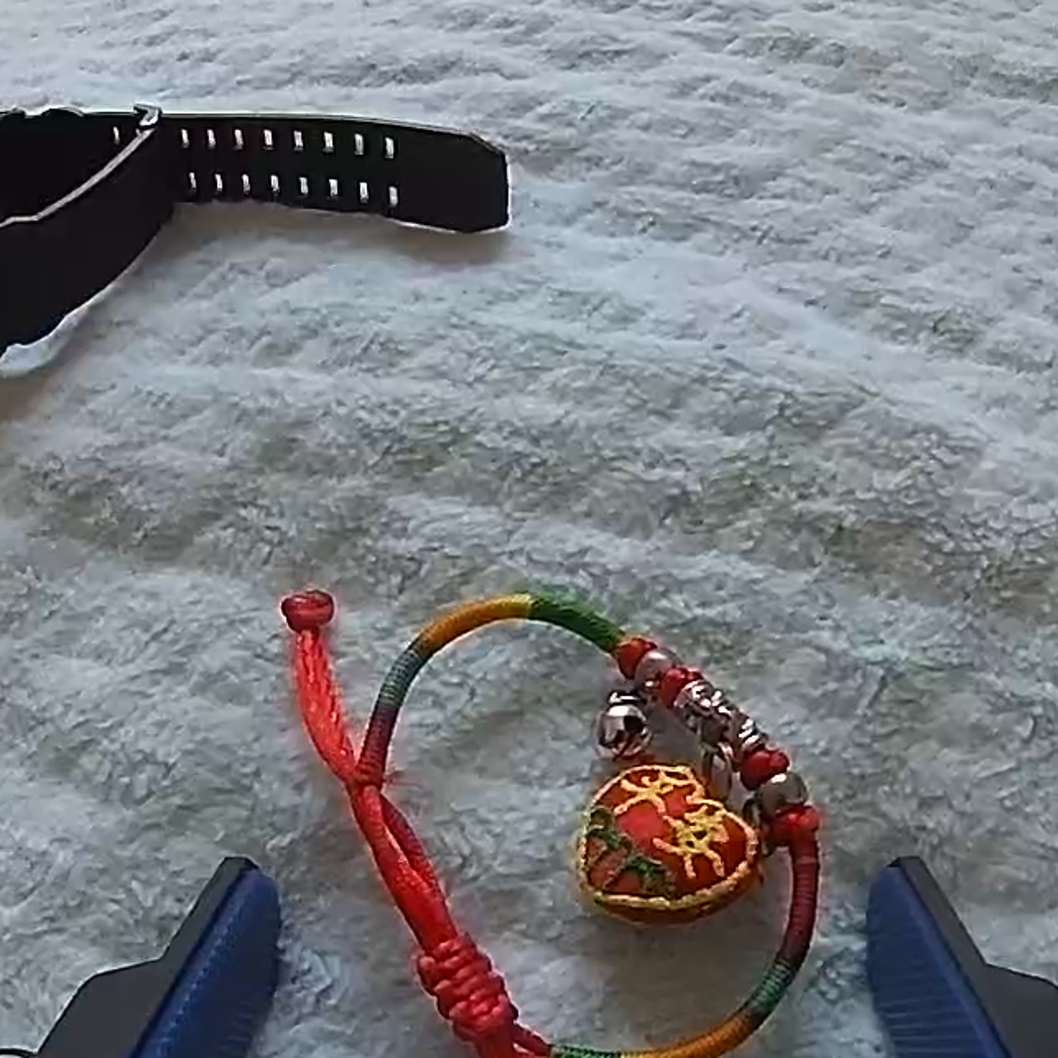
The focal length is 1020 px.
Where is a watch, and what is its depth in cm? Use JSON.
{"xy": [56, 216], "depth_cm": 15.7}
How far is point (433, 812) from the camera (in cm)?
11.8
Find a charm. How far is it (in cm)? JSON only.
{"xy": [660, 854], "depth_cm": 10.5}
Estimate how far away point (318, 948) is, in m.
0.110
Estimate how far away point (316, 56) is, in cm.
23.7
